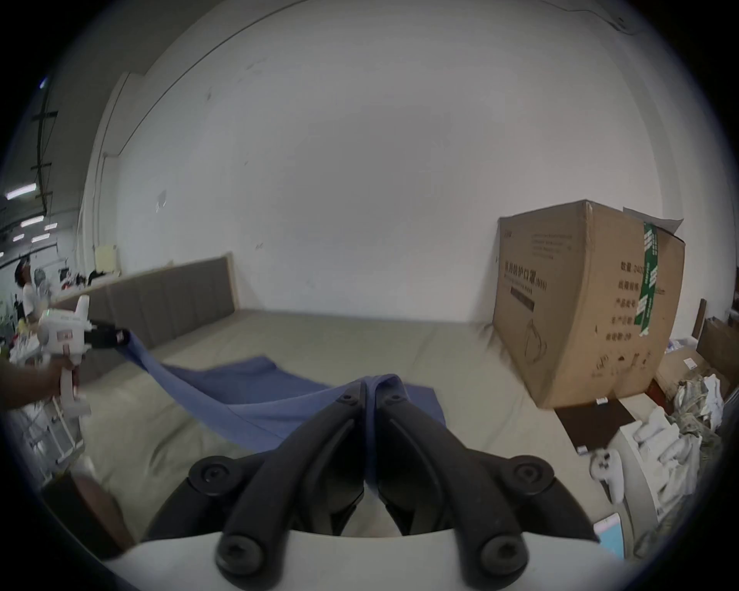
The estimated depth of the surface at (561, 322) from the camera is 14.7 inches.
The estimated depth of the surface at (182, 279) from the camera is 34.4 inches.
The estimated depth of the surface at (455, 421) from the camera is 16.3 inches.
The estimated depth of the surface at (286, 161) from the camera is 39.1 inches.
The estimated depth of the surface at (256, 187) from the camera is 42.3 inches.
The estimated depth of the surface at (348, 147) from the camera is 35.5 inches.
